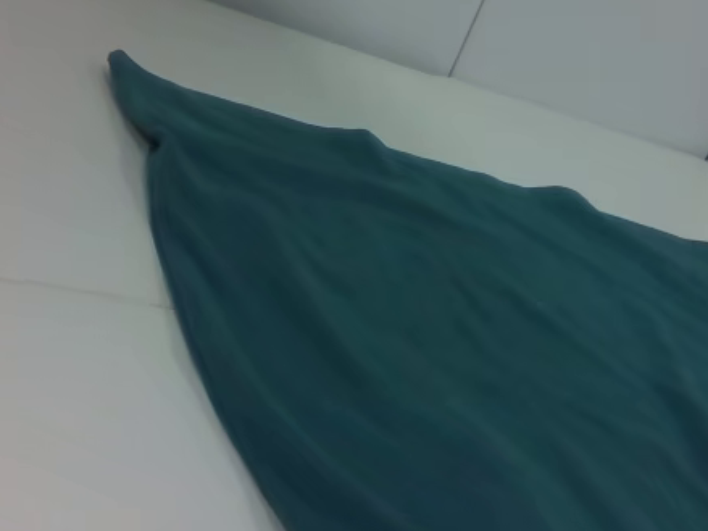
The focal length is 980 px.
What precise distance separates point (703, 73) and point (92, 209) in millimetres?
915

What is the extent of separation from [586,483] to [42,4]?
50.2cm

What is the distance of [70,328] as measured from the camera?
0.336 m

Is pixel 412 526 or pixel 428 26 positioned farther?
pixel 428 26

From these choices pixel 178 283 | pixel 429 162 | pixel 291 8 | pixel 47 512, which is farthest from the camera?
pixel 291 8

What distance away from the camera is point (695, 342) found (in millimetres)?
579

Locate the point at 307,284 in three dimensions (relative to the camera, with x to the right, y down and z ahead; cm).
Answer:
(-2.0, 0.8, 42.8)

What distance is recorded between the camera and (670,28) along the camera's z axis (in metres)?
1.112

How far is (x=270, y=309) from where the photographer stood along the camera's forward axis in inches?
15.77

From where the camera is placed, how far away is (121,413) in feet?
0.999

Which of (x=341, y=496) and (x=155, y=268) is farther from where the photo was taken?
(x=155, y=268)

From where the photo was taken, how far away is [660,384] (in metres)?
0.497

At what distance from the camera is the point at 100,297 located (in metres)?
0.361

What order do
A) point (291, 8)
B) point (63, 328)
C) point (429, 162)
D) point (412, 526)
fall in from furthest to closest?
point (291, 8) > point (429, 162) > point (63, 328) > point (412, 526)

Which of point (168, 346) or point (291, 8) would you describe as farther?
point (291, 8)

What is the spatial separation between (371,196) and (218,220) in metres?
0.146

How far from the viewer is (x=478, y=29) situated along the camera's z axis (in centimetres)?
103.7

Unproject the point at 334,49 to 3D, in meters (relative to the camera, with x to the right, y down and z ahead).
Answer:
(-0.019, -0.207, 0.944)

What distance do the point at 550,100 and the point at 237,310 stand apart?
791mm

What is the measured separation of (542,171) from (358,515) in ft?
1.879

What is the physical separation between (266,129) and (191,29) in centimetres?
21.7

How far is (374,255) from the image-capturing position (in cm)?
50.0

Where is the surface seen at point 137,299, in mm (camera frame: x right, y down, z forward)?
(-82, 13, 371)
